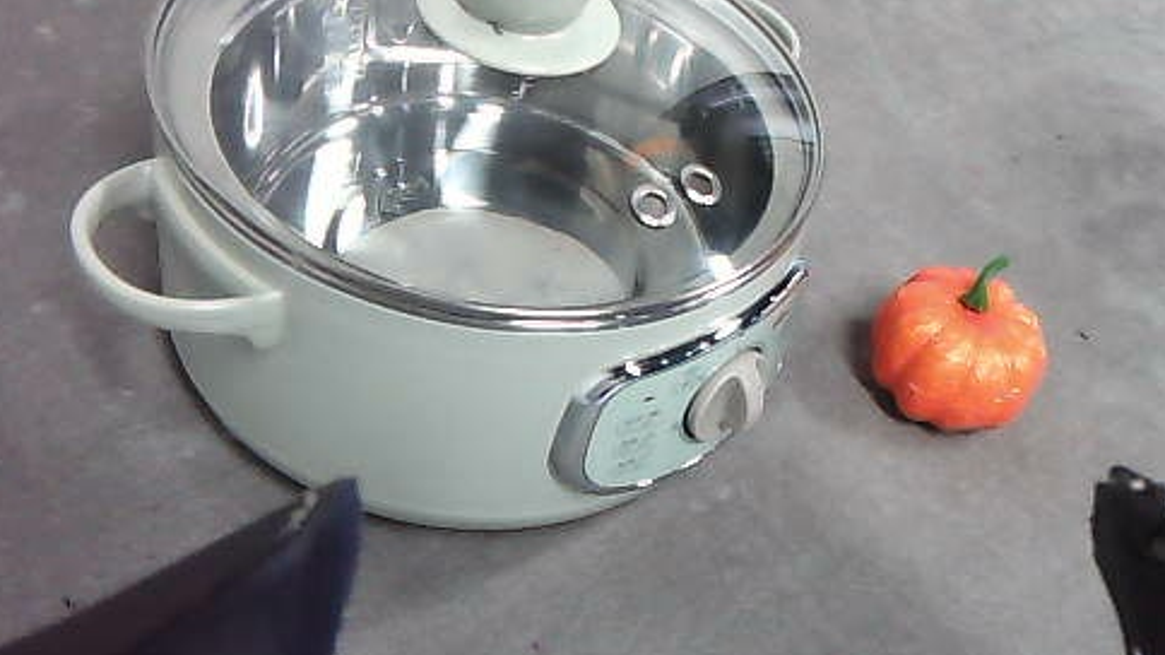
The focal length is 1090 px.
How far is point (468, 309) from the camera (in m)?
0.325
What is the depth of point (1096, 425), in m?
0.555
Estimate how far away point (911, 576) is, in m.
0.466
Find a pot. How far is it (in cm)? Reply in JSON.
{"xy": [439, 360], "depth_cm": 33.7}
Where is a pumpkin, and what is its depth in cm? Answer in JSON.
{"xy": [961, 350], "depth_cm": 50.0}
